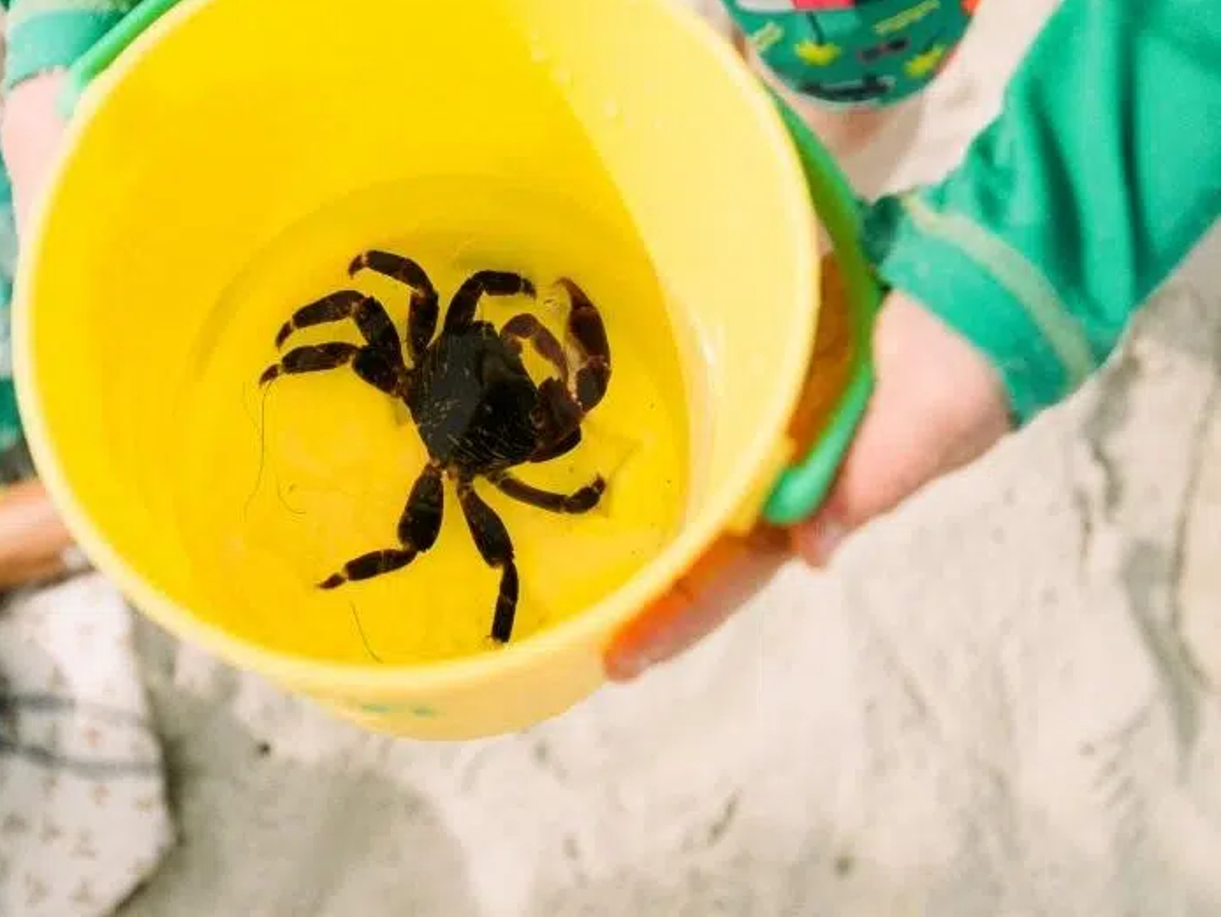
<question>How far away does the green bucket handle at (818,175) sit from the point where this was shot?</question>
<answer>16.8 inches.</answer>
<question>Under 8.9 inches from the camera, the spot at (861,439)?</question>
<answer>No.</answer>
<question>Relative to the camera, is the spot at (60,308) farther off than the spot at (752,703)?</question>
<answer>No.</answer>
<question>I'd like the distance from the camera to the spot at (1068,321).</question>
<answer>16.4 inches.</answer>
